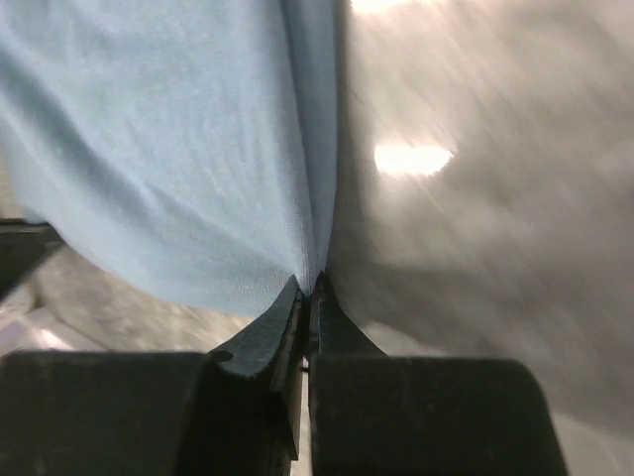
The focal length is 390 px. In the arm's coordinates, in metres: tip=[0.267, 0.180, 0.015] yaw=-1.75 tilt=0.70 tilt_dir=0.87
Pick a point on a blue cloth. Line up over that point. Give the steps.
Blue cloth: pixel (168, 126)
Going straight down, the gripper lands at: (313, 282)
Offset right in the image ≈ -0.072 m
Offset up in the image ≈ 0.049 m
Image right, in the arm's axes = (cos(yaw), sin(yaw)) = (cos(-1.75), sin(-1.75)) = (-0.178, -0.984)
Image up, in the arm's axes = (-sin(yaw), cos(yaw)) = (0.984, -0.178)
Move = offset right * image right + offset up * image up = -0.072 * (-0.178, -0.984) + 0.049 * (0.984, -0.178) = (0.061, 0.062) m
Target = tip + move = (0.267, 0.180) + (0.061, 0.062) = (0.328, 0.242) m
Length of the move = sqrt(0.061^2 + 0.062^2) = 0.087 m
Lined up before the move (within 0.02 m)? 0.087 >= 0.02, so no
